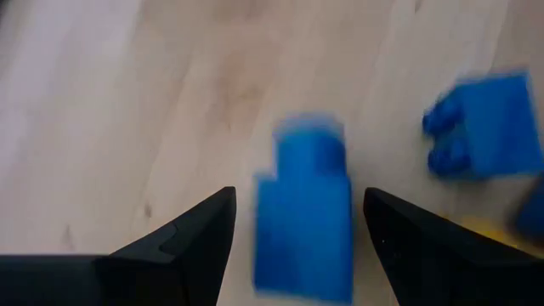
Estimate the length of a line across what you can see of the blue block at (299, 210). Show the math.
Physical span ≈ 3.4 cm
Endpoints: (256, 210), (351, 210)
Apparent span = 351 - 256 = 95 px
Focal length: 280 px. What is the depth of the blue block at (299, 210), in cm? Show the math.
Distance from the camera = focal length × physical span / apparent span = 280 × 3.4 / 95 = 10.0 cm
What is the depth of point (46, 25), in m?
0.182
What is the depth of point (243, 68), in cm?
14.4
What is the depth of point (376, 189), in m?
0.103
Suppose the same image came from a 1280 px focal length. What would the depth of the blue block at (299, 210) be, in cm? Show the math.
Distance from the camera = focal length × physical span / apparent span = 1280 × 3.4 / 95 = 45.8 cm
